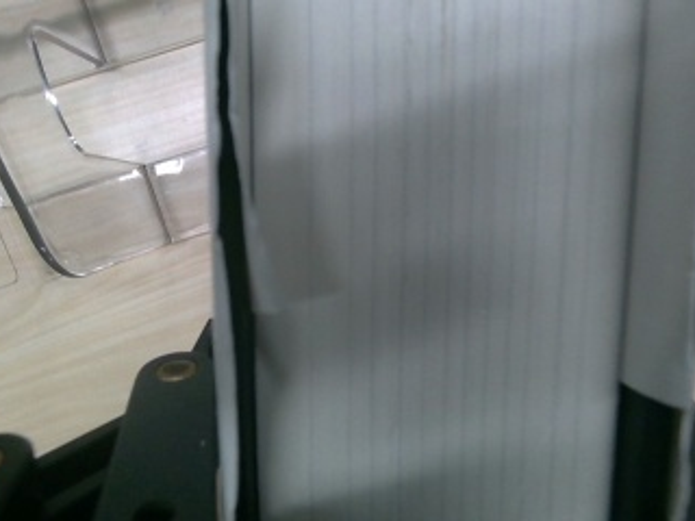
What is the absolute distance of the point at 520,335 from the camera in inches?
2.47

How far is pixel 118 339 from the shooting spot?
275 mm

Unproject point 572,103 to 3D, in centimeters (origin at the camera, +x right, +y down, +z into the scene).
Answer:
(2.8, -2.0, 5.9)

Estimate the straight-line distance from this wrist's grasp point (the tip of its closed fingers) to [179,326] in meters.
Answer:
0.197

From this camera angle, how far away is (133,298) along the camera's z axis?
0.272 meters

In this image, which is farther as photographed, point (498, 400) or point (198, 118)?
point (198, 118)

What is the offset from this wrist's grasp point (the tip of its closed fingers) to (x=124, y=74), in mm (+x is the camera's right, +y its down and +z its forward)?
(-125, -107, 133)

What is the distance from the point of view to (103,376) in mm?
278

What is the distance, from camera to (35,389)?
0.904 feet

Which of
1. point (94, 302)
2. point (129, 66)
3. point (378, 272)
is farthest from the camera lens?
point (94, 302)

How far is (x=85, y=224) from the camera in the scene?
261 mm

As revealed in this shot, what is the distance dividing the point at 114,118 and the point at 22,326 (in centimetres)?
13.4

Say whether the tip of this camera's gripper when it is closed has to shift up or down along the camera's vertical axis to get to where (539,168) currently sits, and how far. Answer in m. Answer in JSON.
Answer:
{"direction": "up", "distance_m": 0.019}

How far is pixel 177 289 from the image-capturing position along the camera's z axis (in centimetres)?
27.3

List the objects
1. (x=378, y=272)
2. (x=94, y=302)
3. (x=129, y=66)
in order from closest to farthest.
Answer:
(x=378, y=272) < (x=129, y=66) < (x=94, y=302)

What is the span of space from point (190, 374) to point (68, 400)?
26.1 centimetres

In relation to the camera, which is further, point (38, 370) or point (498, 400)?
point (38, 370)

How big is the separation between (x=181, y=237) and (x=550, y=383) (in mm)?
240

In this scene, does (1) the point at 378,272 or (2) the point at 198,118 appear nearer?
(1) the point at 378,272

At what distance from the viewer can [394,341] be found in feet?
0.203

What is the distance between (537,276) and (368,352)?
2.4cm

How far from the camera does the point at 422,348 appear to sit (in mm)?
62

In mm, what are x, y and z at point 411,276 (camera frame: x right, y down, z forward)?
(8, 2, 61)

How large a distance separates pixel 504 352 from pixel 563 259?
1.4 cm

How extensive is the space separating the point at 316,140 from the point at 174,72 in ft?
0.750

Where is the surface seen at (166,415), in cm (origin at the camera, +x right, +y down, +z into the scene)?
(-2.5, 2.1, 6.3)

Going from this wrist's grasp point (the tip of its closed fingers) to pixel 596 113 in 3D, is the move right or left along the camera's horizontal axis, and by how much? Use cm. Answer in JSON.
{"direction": "right", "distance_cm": 2.6}
